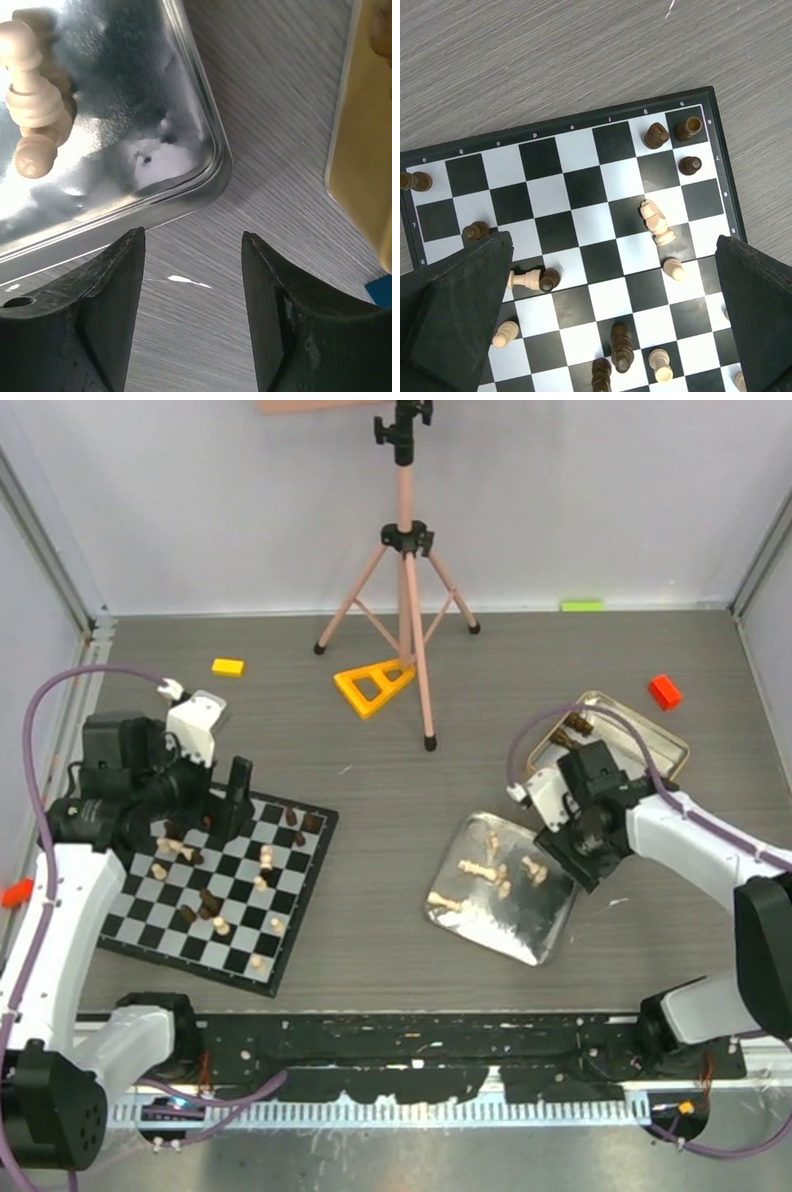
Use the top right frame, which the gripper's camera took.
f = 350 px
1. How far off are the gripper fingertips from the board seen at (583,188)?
~153 mm.
